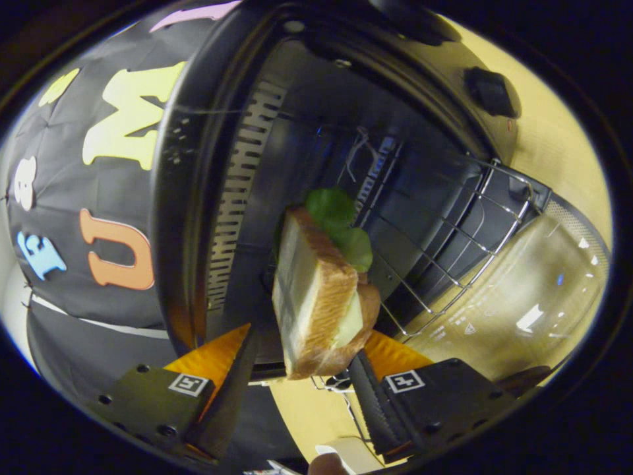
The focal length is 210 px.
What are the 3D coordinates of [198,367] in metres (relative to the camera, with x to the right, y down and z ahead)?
(-0.055, 0.071, 0.070)

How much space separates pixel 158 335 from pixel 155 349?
77 millimetres

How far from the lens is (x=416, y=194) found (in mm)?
163

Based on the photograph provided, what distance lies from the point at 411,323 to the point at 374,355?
0.294ft

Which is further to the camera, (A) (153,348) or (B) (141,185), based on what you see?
(A) (153,348)

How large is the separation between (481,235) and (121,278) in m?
0.84

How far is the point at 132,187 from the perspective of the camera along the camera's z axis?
1.256ft

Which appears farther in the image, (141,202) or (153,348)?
(153,348)

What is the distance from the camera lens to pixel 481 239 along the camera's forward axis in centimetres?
11.1

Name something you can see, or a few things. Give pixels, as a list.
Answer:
- glass door (531, 303)
- wire rack (465, 231)
- black toaster oven (188, 198)
- black knob (490, 91)
- light wooden table (561, 138)
- black booth cloth (70, 218)

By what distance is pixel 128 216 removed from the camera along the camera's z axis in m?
0.41

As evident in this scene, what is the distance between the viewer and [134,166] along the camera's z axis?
1.186ft

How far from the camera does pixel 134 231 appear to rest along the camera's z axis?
43.1cm

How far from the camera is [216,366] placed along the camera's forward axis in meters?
0.07

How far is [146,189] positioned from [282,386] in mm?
654

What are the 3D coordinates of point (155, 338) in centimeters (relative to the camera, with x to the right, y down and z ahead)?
(-66.0, 48.5, 59.1)

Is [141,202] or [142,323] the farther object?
[142,323]

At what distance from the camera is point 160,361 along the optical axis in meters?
0.51
